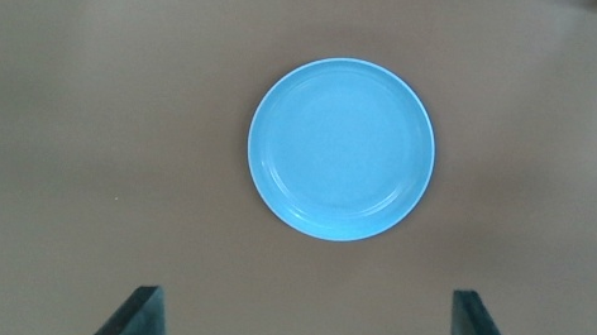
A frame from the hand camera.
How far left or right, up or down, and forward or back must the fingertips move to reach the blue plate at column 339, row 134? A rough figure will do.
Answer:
Right 9 millimeters, up 4 millimeters, forward 377 millimeters.
